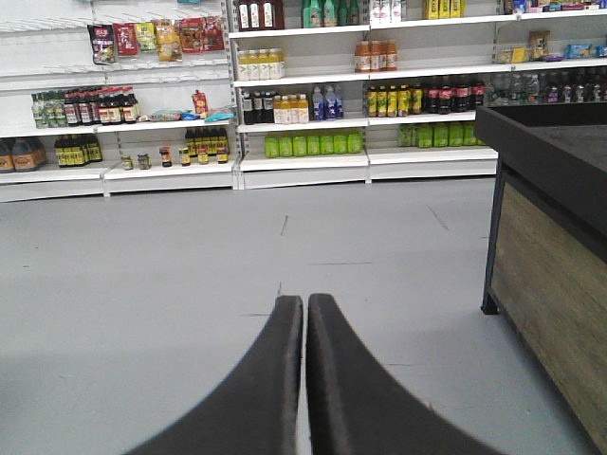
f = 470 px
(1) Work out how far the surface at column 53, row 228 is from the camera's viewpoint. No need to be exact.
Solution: 271 centimeters
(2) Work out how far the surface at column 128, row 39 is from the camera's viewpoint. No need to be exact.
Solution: 320 centimeters
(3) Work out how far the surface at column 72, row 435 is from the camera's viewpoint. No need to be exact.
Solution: 128 centimeters
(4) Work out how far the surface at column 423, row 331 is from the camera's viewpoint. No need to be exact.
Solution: 162 centimeters
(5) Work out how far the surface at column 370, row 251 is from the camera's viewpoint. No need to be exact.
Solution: 221 centimeters
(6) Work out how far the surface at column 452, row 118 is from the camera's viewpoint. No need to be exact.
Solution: 307 centimeters
